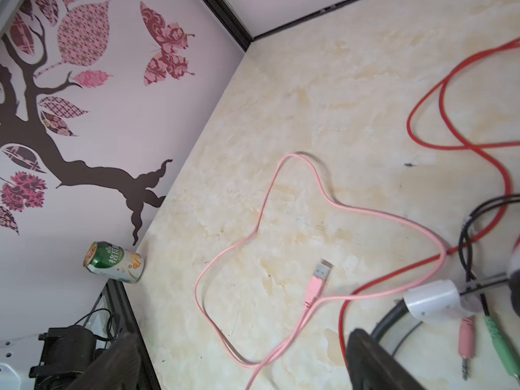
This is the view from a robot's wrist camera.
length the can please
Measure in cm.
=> Looks like 12.2 centimeters.
